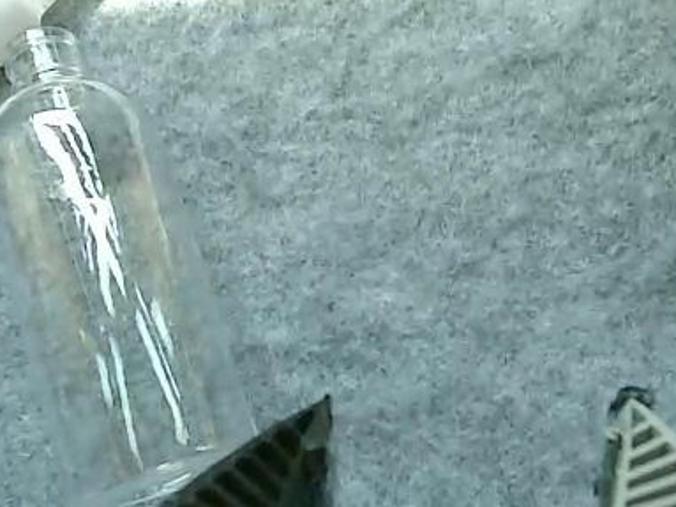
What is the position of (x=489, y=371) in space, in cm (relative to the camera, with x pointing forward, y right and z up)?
(18.1, 3.5, -2.7)

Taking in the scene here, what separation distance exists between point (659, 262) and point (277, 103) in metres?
0.101

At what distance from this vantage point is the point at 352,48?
20.8cm

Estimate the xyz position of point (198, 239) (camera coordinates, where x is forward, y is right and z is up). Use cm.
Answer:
(20.1, -3.5, 0.3)

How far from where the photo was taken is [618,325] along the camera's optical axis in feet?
0.590

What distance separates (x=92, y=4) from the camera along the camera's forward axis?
0.735ft

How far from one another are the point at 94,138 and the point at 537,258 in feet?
0.345

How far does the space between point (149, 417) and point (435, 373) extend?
0.070 metres

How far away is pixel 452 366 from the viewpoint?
0.183 m

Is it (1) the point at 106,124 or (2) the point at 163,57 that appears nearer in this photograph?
(1) the point at 106,124

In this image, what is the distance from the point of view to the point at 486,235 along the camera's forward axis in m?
0.190

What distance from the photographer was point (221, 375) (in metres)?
0.191

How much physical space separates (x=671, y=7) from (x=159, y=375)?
153 mm

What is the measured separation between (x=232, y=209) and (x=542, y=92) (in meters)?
0.082

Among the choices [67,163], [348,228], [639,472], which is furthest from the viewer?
[348,228]

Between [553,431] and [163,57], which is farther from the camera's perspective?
[163,57]

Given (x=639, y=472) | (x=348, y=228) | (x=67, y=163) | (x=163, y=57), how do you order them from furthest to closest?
(x=163, y=57), (x=348, y=228), (x=67, y=163), (x=639, y=472)

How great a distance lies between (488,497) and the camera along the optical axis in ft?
0.572

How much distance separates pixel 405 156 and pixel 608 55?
2.15 inches

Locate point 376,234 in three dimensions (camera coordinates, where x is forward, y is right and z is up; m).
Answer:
(0.194, 0.009, 0.005)

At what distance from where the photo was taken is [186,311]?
19.7 centimetres

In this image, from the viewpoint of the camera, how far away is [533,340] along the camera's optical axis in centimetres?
18.2
